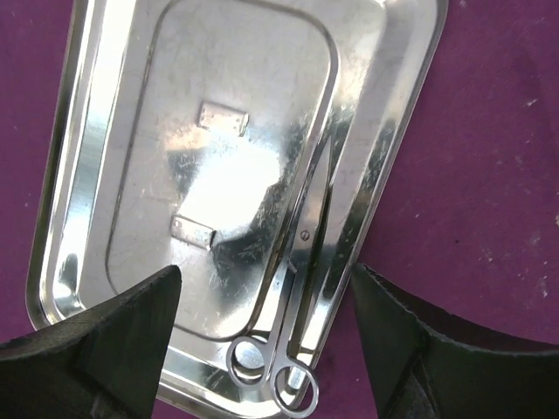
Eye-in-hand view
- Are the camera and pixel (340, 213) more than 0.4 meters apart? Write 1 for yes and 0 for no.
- 0
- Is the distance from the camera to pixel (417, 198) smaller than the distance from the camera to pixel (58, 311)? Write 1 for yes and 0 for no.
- 1
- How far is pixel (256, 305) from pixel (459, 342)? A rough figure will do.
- About 0.12 meters.
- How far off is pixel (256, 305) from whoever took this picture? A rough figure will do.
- About 0.18 meters.
